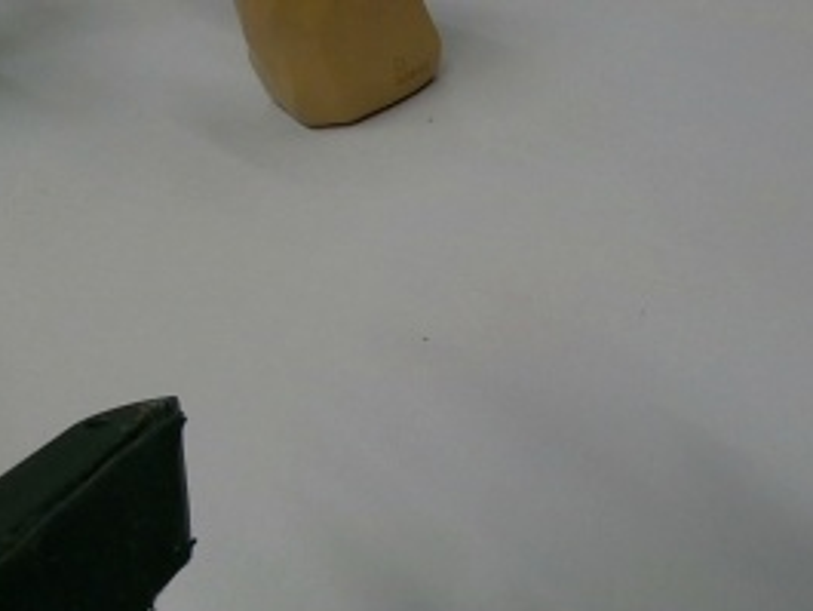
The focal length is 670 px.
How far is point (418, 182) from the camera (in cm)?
25.6
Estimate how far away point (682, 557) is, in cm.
15.0
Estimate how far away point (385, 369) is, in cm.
20.0
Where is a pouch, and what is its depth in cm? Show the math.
Pixel: (342, 56)
Opposite edges: (253, 64), (440, 64)
Apparent size = 440 − 253 = 187 px
Actual size ≈ 8.2 cm
Depth = focal length × actual size / apparent size = 670 × 8.2 / 187 = 29.4 cm
